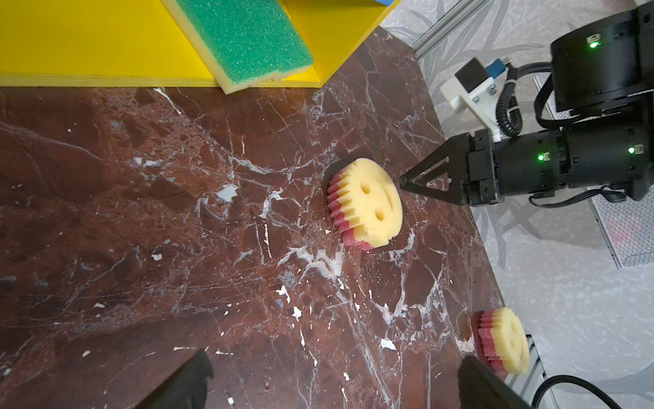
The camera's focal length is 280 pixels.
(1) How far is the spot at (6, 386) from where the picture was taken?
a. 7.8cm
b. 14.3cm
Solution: b
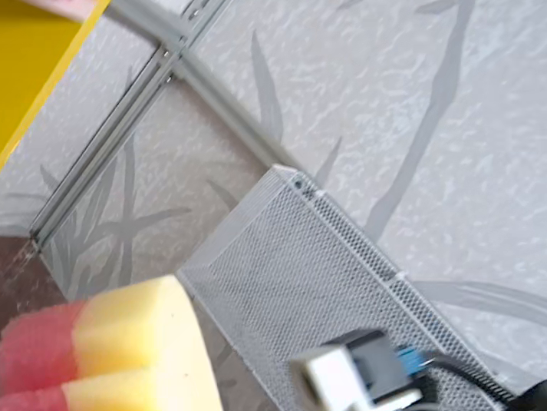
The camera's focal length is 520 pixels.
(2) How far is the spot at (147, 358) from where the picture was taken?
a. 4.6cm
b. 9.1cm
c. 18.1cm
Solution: b
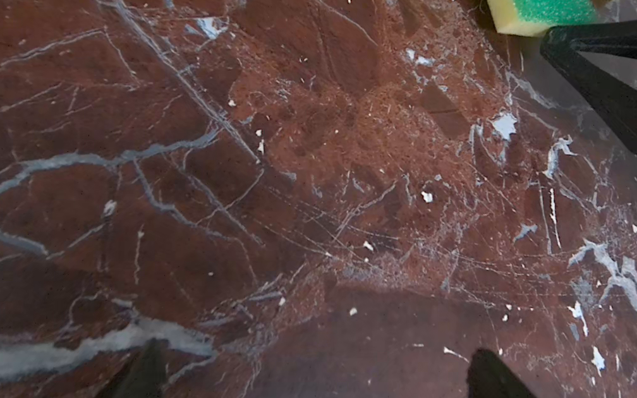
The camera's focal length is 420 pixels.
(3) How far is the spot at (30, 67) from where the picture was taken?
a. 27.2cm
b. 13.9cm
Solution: b
